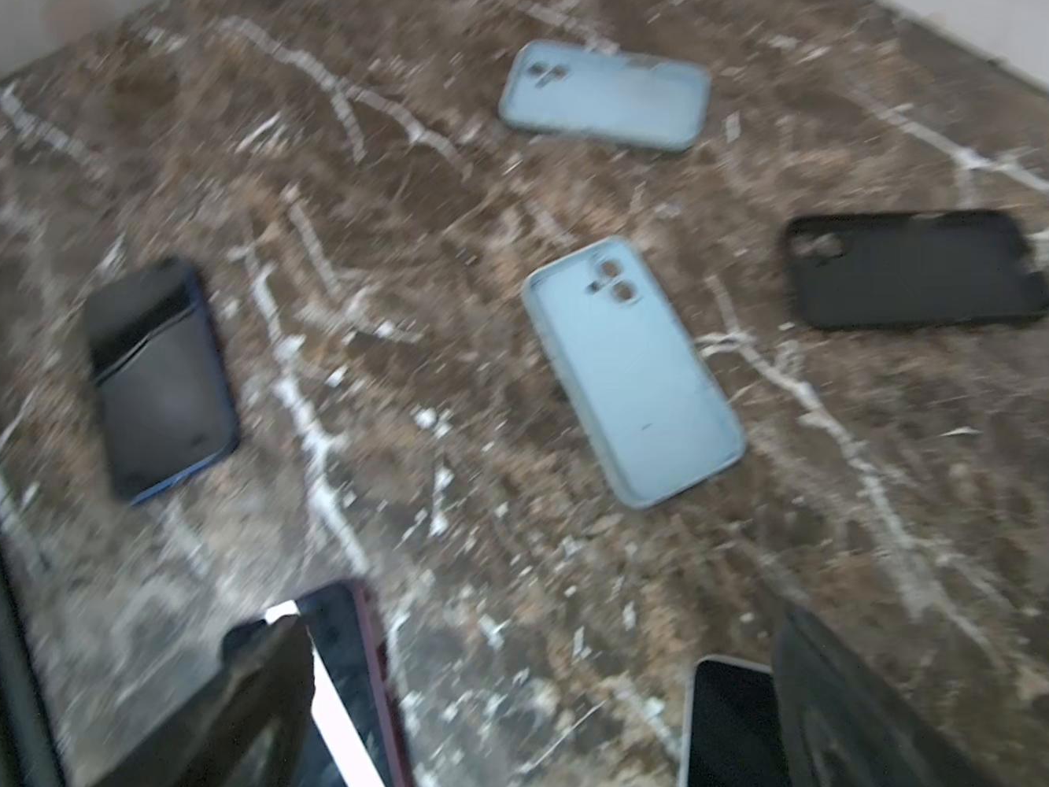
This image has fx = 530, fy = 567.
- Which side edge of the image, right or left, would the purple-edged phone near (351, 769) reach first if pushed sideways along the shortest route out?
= left
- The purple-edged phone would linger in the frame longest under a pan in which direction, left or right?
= left
